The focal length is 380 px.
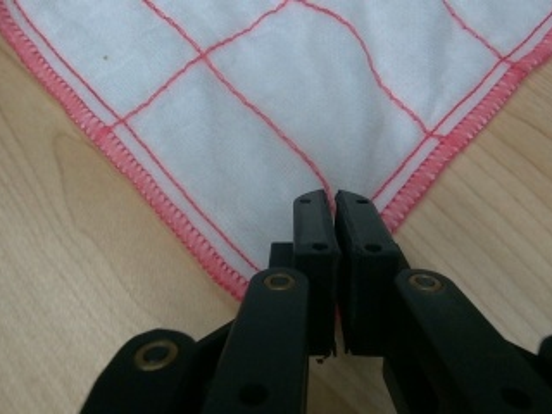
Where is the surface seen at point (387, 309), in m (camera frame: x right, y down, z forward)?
(0.022, 0.021, 0.074)

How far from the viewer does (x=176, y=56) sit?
13.7cm

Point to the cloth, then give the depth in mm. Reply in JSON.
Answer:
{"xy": [273, 95], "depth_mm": 132}

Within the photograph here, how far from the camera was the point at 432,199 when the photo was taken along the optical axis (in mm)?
119

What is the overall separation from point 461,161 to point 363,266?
0.074 meters

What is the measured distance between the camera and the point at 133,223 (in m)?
0.114

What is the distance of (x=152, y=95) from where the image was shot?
131mm

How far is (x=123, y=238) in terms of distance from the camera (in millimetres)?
112

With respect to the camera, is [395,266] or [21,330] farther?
[21,330]

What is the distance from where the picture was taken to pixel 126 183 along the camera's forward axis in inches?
4.68

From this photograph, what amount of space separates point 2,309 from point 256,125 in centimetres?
9.1

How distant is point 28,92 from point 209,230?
0.081 m

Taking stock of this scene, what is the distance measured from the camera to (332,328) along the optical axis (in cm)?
7.8

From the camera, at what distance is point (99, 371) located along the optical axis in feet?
0.326

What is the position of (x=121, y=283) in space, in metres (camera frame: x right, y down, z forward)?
(-0.043, 0.022, 0.108)

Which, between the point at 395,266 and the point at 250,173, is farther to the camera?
the point at 250,173

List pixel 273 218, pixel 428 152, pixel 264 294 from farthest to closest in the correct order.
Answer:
pixel 428 152 > pixel 273 218 > pixel 264 294
